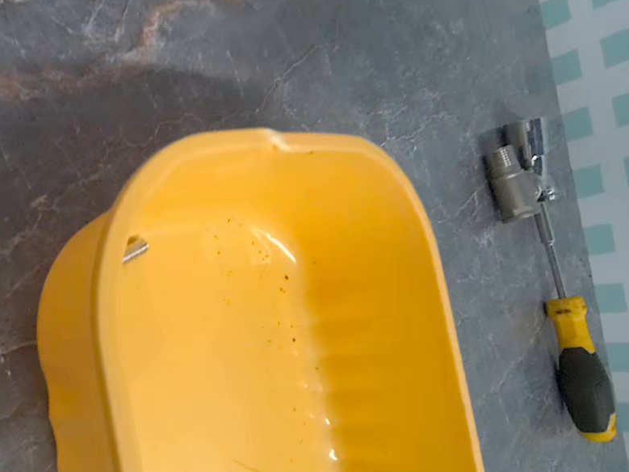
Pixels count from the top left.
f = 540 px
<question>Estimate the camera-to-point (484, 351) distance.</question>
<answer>about 42.7 cm</answer>
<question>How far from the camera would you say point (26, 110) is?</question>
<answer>about 17.5 cm</answer>
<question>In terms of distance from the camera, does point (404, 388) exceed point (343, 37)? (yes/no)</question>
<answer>no</answer>
